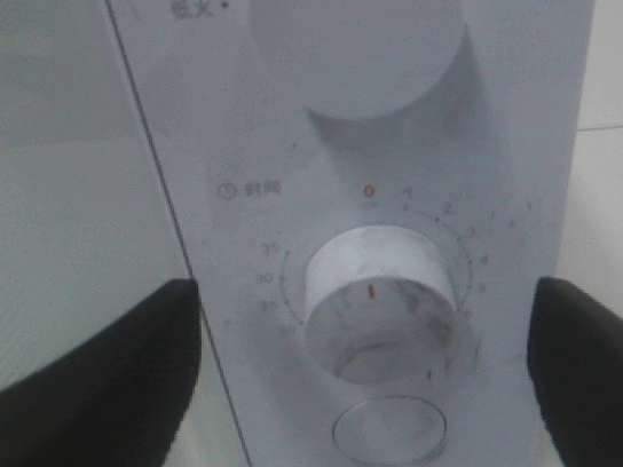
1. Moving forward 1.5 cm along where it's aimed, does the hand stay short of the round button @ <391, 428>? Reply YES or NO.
YES
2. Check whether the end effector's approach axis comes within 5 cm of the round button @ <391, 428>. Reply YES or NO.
NO
